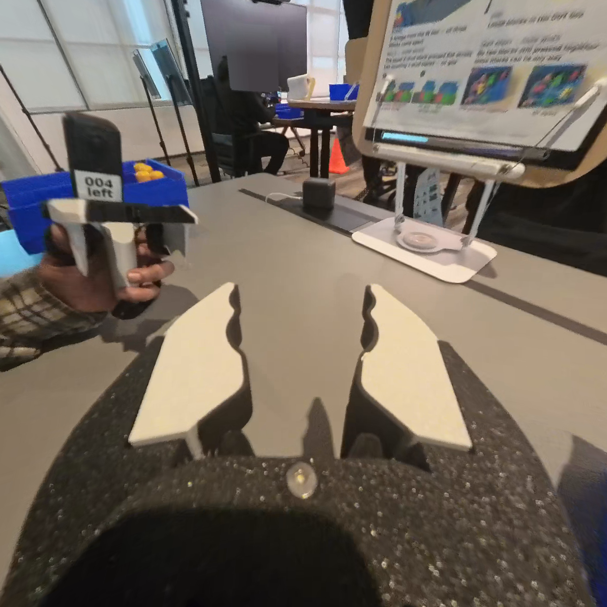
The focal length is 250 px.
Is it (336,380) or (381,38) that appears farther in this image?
(381,38)

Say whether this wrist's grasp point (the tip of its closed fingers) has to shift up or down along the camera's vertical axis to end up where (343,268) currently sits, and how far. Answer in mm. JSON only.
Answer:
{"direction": "up", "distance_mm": 49}

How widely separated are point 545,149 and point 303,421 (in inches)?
15.57

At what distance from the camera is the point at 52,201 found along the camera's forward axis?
0.18 m

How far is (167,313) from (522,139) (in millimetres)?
492

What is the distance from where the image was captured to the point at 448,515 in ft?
0.15

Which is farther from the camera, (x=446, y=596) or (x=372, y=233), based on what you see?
(x=372, y=233)

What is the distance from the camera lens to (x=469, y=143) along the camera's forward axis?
0.33 metres

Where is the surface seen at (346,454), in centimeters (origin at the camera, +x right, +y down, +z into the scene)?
(3.6, 12.7, 21.4)

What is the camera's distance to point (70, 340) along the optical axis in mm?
316

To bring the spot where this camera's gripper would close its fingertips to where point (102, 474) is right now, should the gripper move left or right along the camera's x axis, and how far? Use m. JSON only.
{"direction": "left", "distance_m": 0.042}

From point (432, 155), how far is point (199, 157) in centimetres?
539.9

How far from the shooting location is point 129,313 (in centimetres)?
28.8

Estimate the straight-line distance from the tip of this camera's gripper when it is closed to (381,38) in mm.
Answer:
459

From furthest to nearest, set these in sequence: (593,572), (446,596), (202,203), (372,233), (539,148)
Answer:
1. (202,203)
2. (372,233)
3. (539,148)
4. (593,572)
5. (446,596)

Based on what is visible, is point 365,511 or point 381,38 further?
point 381,38

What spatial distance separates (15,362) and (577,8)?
682mm

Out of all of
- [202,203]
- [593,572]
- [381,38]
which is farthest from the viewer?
[202,203]

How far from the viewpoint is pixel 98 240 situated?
24.5cm

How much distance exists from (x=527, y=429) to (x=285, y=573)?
0.29 meters

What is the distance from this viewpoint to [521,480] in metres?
0.05

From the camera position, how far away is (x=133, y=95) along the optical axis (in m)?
3.93

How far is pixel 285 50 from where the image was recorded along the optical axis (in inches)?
149.87

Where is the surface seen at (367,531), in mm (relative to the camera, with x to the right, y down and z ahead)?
(11, 38, 43)

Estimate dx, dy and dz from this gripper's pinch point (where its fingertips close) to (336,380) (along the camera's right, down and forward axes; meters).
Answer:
(0.034, 0.091, 0.125)

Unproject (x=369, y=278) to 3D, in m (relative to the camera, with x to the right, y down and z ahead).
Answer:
(0.106, -0.040, 0.410)

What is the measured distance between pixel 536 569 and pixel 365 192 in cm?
297.6
